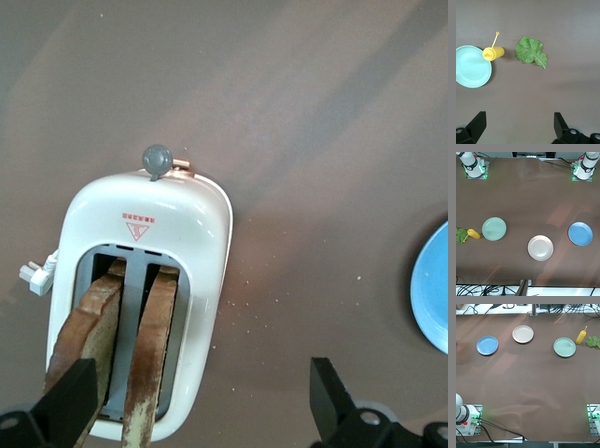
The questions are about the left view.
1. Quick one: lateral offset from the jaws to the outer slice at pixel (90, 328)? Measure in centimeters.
Best guess: 7.7 centimeters to the left.
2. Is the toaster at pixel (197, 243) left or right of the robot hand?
Left, that's it.
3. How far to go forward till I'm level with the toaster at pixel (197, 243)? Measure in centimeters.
11.1 centimeters ahead.
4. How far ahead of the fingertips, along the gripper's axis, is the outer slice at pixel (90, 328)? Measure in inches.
2.5 inches.
